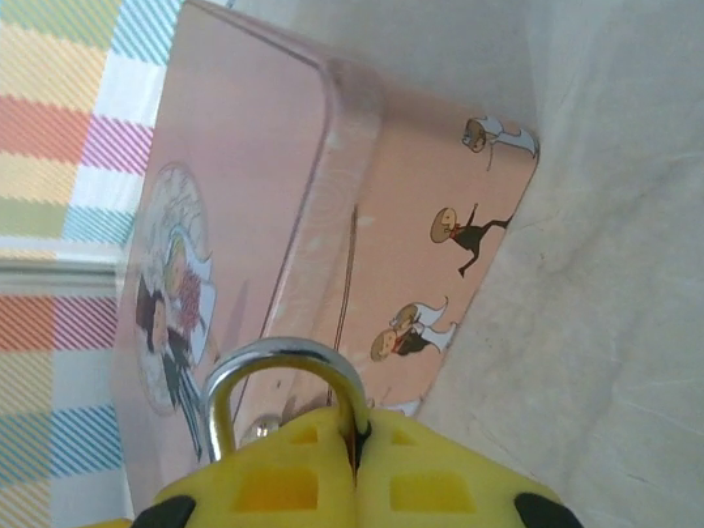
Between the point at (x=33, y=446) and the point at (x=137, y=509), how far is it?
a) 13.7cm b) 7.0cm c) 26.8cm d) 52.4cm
d) 52.4cm

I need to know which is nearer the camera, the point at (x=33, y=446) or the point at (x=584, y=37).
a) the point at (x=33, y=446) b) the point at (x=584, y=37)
b) the point at (x=584, y=37)

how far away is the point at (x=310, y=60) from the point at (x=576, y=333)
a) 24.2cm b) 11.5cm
b) 11.5cm

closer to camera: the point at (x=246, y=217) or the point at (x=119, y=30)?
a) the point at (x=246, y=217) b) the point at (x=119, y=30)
a) the point at (x=246, y=217)

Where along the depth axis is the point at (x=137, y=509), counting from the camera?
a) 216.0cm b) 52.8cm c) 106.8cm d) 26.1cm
d) 26.1cm

